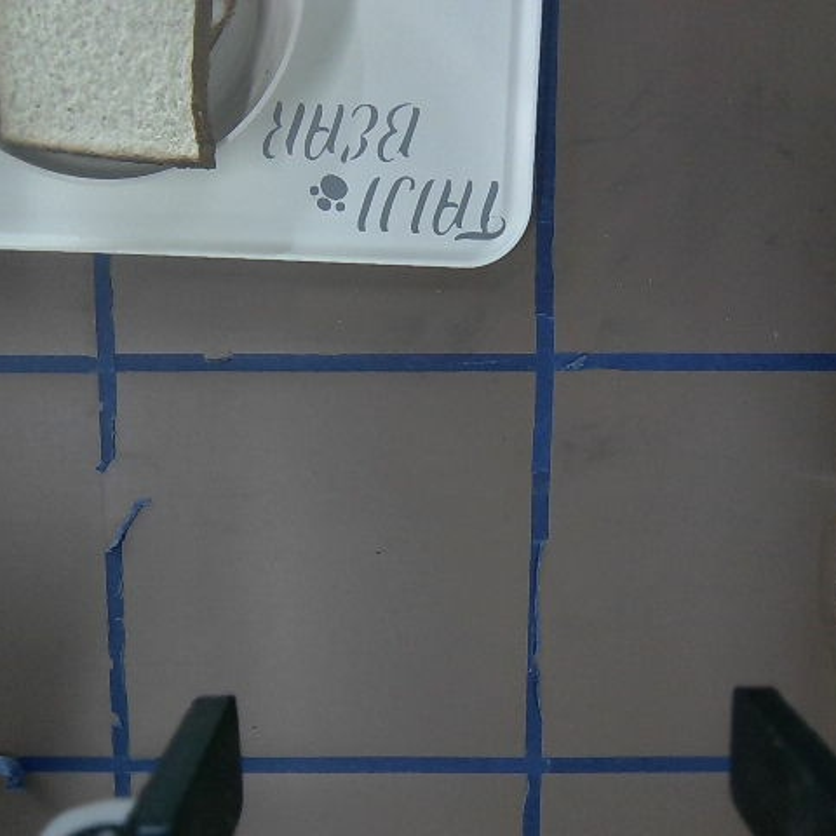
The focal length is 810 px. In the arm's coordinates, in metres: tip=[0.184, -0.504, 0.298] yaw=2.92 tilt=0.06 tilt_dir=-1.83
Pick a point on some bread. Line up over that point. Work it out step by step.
Bread: at (105, 77)
Where the gripper would land: (441, 492)
Gap right in the picture ≈ -0.159 m
Gap up in the picture ≈ 0.212 m
Picture right, in the arm's axes = (cos(yaw), sin(yaw)) = (cos(2.92), sin(2.92)) = (-0.976, 0.220)
Picture up, in the arm's axes = (-sin(yaw), cos(yaw)) = (-0.220, -0.976)
Move = gap right × picture right + gap up × picture up = -0.159 × (-0.976, 0.220) + 0.212 × (-0.220, -0.976) = (0.109, -0.242) m
Target = tip + move = (0.184, -0.504) + (0.109, -0.242) = (0.293, -0.746) m
Distance to move = √(0.109² + (-0.242)²) = 0.265 m
Lined up to begin with (within 0.02 m)? 0.265 ≥ 0.02, so no
